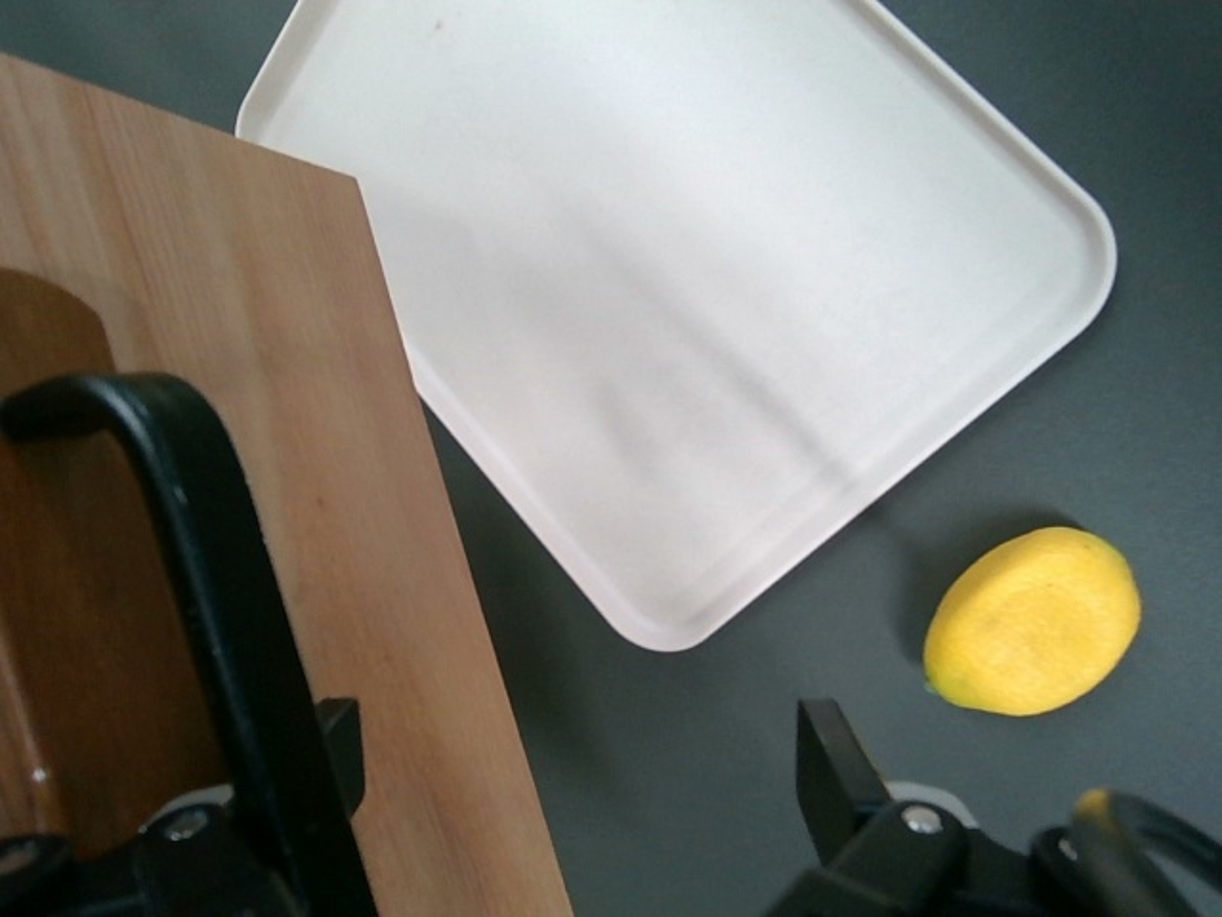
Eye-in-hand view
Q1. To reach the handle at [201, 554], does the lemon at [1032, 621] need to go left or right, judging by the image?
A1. Left.

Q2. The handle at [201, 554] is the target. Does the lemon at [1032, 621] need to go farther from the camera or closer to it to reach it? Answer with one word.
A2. Closer.

